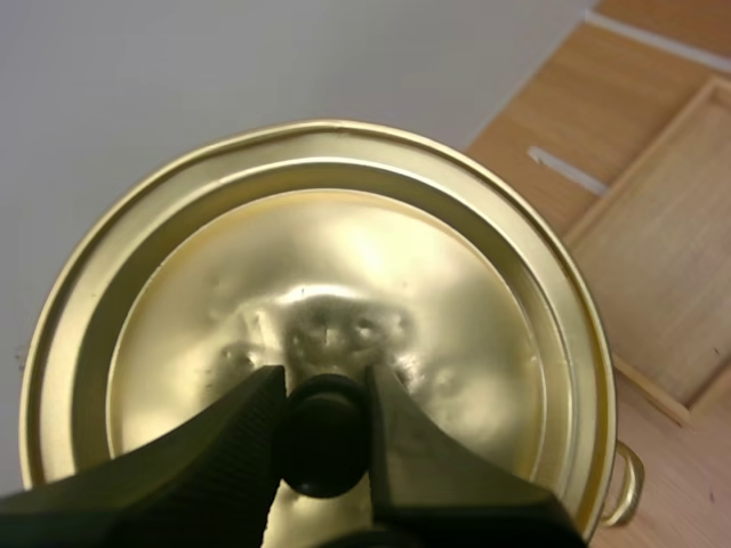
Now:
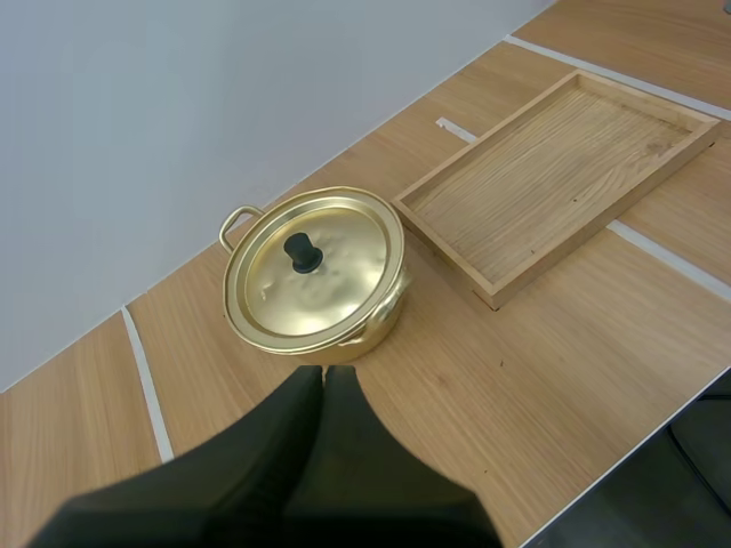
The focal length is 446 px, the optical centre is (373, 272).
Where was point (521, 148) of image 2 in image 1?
[660, 199]
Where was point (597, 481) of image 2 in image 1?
out of view
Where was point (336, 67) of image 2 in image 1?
[415, 122]
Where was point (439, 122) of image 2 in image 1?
[532, 154]
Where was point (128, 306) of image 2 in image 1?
hidden
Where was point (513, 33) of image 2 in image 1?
[594, 7]
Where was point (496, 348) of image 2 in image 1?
[699, 477]
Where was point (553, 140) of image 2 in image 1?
[700, 185]
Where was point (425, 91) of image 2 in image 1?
[500, 107]
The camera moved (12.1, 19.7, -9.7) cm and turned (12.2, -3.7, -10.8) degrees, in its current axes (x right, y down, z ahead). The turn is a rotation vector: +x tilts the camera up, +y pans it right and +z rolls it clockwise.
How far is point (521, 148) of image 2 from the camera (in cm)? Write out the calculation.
Same point in image 1: (660, 199)
Lens distortion: small
With the camera's turn undone = (660, 199) rotated by (-12.2, 3.7, 10.8) degrees = (703, 353)
Disparity in y = 353 - 148 = 205 px
Pixels from centre = 353 - 272 = 81 px
Depth = (focal length · move down - pixels from centre · move ahead) / disparity = (446 · 19.7 - 81 · (-9.7)) / 205 = (8786.2 - (-785.7)) / 205 = 9571.9 / 205 = 46.7 cm
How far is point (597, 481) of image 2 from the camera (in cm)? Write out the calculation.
Same point in image 1: out of view, so can't triangulate
Estimated depth ≈ 29.0 cm
